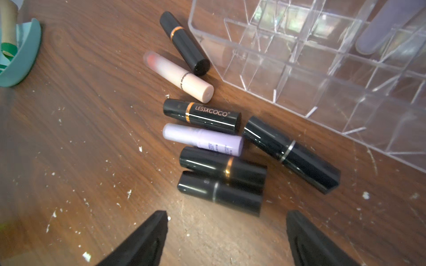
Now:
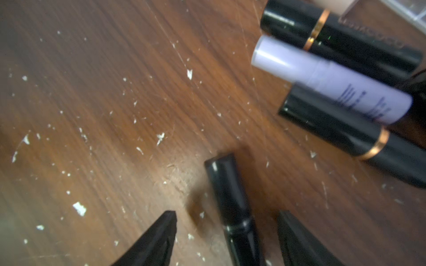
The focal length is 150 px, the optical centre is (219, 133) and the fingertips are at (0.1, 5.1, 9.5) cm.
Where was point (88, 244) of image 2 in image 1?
out of view
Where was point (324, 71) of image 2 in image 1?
[196, 135]
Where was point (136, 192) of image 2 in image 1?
[119, 235]
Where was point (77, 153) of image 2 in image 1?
[83, 216]
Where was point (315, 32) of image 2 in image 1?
[186, 116]
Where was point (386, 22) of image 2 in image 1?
[234, 95]
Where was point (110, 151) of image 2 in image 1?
[102, 210]
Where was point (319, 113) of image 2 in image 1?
[196, 158]
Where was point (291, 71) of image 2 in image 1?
[183, 138]
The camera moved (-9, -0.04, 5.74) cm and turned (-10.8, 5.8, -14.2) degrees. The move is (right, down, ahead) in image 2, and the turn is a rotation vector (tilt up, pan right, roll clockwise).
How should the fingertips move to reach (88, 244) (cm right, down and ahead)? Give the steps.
In image 1: out of view, so can't triangulate
Depth by eye ≈ 12.7 cm
Right of the camera ≈ -11.3 cm
Down from the camera ≈ 8.8 cm
From the fingertips = (right, down, depth) - fingertips = (-11.3, 8.8, 12.7) - (0.1, 5.1, 9.5) = (-11.4, 3.7, 3.2) cm
Between the fingers? no
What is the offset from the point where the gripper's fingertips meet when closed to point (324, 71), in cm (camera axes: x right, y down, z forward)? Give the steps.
In image 1: (196, 135)
Lens distortion: small
Without the rotation = (196, 135) rotated by (10.8, -5.8, 14.2) degrees = (183, 99)
Shift in x = 183 - 324 = -141 px
Pixels from centre = 183 - 219 = -36 px
Depth = (focal length · move right - pixels from centre · move ahead) / shift = (150 · (-9) - (-36) · 5.74) / (-141) = (-1350 - (-206.64)) / (-141) = -1143.36 / (-141) = 8.1 cm
Right of the camera ≈ 5.6 cm
Down from the camera ≈ -3.2 cm
From the fingertips = (right, down, depth) - fingertips = (5.6, -3.2, 8.1) - (0.1, 5.1, 9.5) = (5.5, -8.3, -1.4) cm
Between the fingers? no
